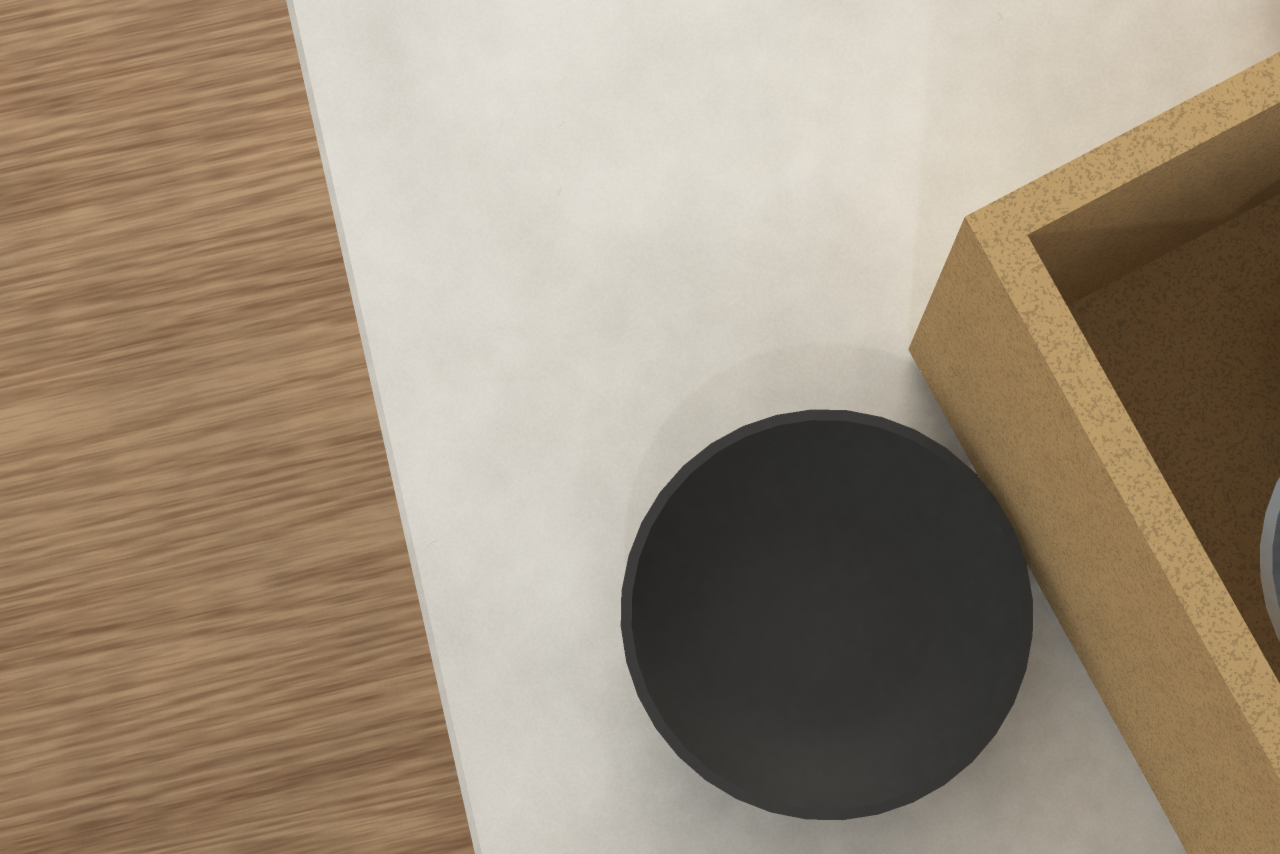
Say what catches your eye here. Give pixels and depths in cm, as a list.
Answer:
- bowl (826, 614): 91.8 cm

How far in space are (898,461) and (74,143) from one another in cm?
80.3

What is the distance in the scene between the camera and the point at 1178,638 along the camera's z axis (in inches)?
30.47

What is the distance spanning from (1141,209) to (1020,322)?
74 mm

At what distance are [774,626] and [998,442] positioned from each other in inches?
3.57

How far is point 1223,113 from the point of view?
2.522ft

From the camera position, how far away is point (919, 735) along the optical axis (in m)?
0.91

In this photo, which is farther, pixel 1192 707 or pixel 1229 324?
pixel 1229 324

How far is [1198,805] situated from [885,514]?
12.4cm

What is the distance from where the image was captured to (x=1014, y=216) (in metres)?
0.77

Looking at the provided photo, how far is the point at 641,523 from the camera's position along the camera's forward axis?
90.0cm

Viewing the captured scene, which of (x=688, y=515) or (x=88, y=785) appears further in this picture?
(x=88, y=785)

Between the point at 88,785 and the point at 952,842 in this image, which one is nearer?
the point at 952,842

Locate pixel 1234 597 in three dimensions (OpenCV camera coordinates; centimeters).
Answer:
(16.6, 4.8, 91.8)

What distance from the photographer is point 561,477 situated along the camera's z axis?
929mm

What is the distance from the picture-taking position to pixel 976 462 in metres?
0.92

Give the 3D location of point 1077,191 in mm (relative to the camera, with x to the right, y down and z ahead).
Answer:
(102, -55, 766)

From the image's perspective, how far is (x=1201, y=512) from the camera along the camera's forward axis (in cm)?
92.2
